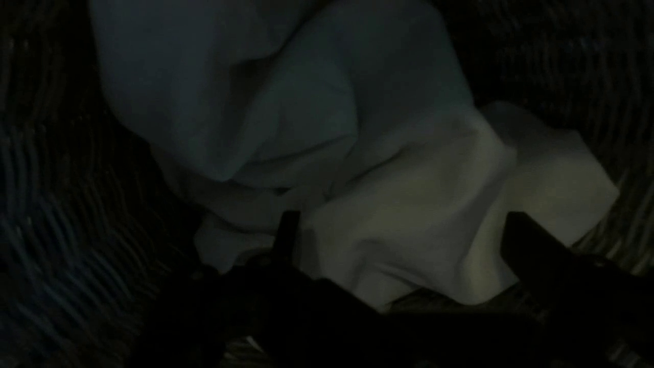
Input: please estimate depth for the pale crumpled towel seen at (408, 179)
Output: 16.2 centimeters.
Input: please estimate depth for the surface at (159, 49)
Output: 12.8 centimeters.
Input: please estimate depth for the surface at (243, 238)
Output: 20.3 centimeters.
Input: please estimate depth for the surface at (324, 242)
Output: 16.9 centimeters.
Input: please estimate depth for the surface at (116, 51)
Output: 12.5 centimeters.
Input: please estimate depth for the surface at (106, 171)
Output: 18.4 centimeters.
